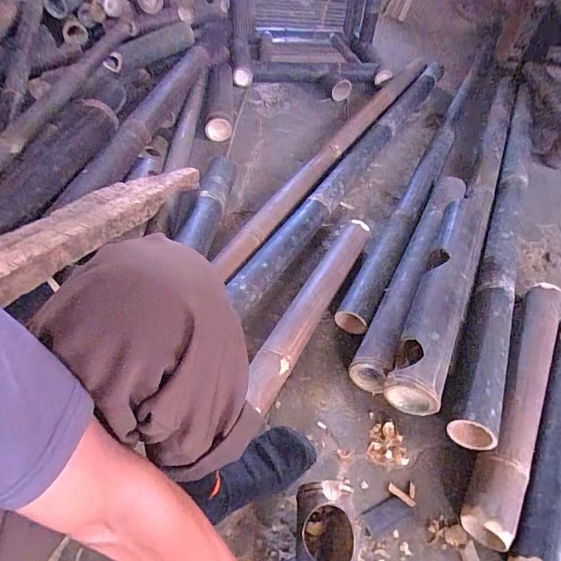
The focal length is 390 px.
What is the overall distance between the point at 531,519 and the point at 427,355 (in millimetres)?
268

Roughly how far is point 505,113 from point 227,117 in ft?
3.065

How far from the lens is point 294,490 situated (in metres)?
0.622

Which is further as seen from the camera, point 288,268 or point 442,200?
point 442,200

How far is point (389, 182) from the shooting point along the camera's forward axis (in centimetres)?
116.8

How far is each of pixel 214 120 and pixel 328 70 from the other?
0.528m

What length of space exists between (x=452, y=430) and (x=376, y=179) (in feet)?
2.482

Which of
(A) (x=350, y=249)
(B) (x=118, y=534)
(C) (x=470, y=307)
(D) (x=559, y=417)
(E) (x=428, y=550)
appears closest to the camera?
(B) (x=118, y=534)

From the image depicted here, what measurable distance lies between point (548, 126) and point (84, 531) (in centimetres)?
163.4

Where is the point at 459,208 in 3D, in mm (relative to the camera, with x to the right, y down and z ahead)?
(381, -155, 840)

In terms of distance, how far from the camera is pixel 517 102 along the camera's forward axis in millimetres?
1396

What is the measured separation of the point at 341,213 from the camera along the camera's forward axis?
1.082 meters

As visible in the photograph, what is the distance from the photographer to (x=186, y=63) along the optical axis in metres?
1.324

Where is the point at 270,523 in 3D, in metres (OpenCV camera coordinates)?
(-0.014, 0.363, 0.588)

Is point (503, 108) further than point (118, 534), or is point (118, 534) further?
point (503, 108)

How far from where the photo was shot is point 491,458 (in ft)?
2.008

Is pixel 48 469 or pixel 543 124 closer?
pixel 48 469

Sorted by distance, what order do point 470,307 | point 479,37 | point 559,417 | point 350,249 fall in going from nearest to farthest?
point 559,417 → point 470,307 → point 350,249 → point 479,37

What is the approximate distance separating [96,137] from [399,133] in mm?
878

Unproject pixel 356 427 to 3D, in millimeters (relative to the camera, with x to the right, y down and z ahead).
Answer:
(132, 257, 685)

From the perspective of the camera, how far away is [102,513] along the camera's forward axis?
0.282 m

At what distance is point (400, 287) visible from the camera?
795 millimetres

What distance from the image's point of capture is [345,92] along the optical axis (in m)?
1.522
